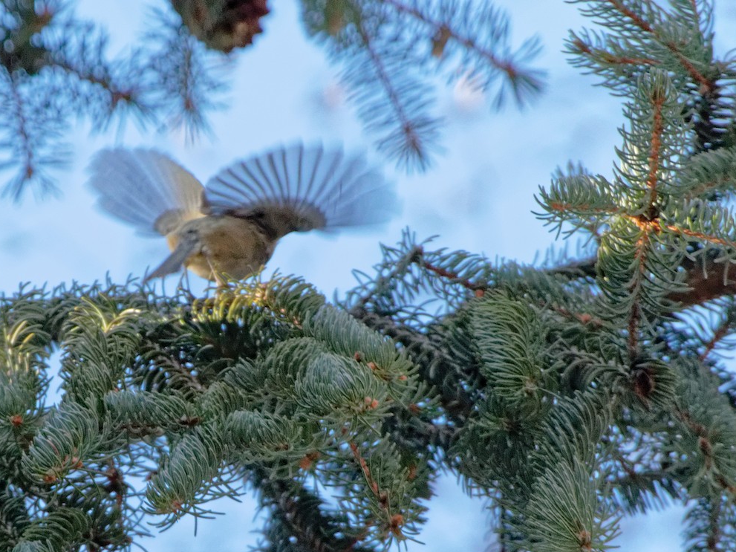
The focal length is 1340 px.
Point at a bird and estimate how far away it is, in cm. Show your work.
Pixel: (238, 202)
Endpoints: (99, 205), (393, 197)
Apparent size = sqrt((393 - 99)**2 + (205 - 197)**2) = 294 px
Real size ~ 12.5 cm
Distance from the camera = focal length * real size / apparent size = 1340 * 12.5 / 294 = 57.0 cm
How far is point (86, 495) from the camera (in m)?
0.401
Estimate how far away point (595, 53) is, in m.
0.429
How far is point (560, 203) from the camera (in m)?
0.383
